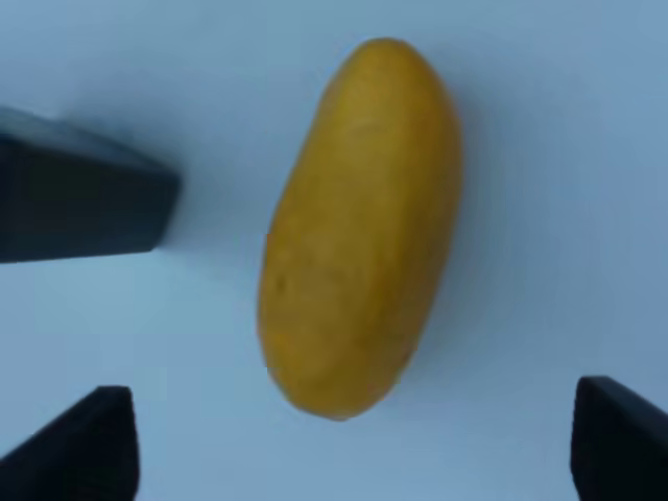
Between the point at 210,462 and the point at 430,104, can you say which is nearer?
the point at 430,104

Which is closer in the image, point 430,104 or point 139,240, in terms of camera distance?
point 430,104

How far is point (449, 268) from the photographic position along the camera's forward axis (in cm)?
23.4

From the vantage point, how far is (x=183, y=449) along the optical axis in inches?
9.87

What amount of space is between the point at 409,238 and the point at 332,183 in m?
0.027

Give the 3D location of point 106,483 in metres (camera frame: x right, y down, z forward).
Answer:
(-0.038, 0.039, 0.108)

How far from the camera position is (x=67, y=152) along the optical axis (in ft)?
0.589

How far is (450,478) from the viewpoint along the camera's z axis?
0.233m

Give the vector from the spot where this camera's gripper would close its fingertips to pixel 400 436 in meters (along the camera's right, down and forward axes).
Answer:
(0.020, 0.037, 0.116)

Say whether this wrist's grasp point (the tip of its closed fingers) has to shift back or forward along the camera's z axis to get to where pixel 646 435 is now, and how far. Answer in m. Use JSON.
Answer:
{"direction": "back", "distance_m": 0.025}

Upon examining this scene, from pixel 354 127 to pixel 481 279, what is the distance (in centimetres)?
8.6

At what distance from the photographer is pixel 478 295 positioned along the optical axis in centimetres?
23.2

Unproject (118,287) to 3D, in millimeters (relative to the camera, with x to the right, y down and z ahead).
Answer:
(-86, 13, 255)

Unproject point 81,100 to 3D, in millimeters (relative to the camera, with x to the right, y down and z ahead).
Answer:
(-102, -63, 258)

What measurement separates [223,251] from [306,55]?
0.269ft

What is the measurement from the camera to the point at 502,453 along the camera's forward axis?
9.07 inches

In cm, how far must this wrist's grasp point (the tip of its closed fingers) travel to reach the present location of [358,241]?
6.4

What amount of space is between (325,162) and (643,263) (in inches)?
4.86

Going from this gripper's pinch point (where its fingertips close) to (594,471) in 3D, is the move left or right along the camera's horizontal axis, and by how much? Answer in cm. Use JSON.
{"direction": "right", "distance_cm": 4.1}

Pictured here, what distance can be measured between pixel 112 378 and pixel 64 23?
14.5 centimetres

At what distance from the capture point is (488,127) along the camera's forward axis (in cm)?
23.2

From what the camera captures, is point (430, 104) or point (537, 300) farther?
point (537, 300)

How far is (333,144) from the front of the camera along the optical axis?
17.9 centimetres

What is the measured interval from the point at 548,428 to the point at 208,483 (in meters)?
0.131

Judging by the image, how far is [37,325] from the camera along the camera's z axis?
0.856ft

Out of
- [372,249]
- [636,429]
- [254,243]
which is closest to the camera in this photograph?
[636,429]

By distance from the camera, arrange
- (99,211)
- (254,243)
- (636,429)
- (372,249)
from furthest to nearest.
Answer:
(254,243)
(99,211)
(372,249)
(636,429)
